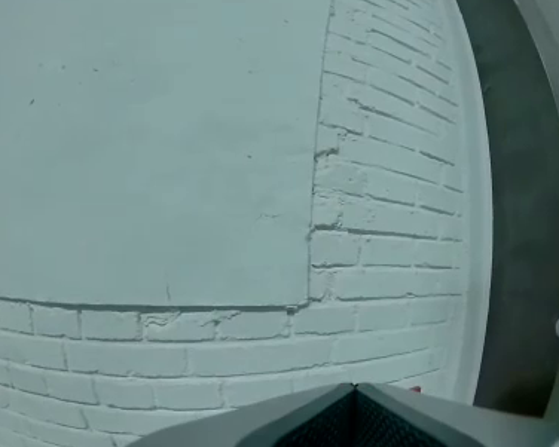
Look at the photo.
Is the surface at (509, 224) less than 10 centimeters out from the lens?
No
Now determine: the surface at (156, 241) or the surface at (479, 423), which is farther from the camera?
The surface at (156, 241)
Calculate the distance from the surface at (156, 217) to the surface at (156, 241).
Around 3.5 centimeters
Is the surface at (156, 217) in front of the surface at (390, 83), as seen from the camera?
Yes
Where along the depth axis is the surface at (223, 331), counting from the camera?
Around 33.4 centimeters
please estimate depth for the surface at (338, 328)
Around 35.3 centimeters
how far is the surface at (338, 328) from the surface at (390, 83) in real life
Around 52.2 centimeters
